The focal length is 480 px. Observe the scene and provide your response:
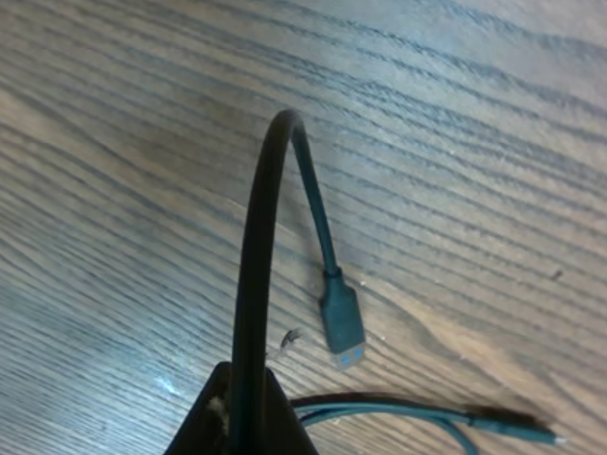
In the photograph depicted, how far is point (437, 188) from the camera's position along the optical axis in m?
0.181

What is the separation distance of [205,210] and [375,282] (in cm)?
7.1

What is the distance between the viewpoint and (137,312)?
0.593ft

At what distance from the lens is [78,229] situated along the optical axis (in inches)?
6.61

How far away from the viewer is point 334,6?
15.8 cm

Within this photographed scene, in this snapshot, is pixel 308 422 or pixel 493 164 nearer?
pixel 493 164

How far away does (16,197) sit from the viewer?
162 millimetres

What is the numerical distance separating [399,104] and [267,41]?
5.0 cm

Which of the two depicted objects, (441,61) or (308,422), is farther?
(308,422)

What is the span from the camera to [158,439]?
0.199 metres

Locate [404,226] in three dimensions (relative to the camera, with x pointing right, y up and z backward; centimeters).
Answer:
(3.7, 0.0, -18.3)

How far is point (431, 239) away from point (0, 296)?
0.167 m

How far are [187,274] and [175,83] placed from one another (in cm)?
7.1

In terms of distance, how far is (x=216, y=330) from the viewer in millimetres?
187

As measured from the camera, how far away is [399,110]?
0.170m

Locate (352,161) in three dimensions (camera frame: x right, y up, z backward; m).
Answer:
(0.017, 0.024, -0.173)

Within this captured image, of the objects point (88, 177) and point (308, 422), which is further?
point (308, 422)

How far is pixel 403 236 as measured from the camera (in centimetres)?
18.5

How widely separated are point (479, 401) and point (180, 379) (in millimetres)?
127

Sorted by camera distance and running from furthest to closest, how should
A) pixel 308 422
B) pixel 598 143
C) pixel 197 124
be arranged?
pixel 308 422 → pixel 598 143 → pixel 197 124

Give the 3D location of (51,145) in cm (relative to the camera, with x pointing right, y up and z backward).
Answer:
(-8.9, 2.9, -15.8)

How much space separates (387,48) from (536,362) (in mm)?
142

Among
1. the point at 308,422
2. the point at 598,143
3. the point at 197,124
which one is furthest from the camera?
the point at 308,422
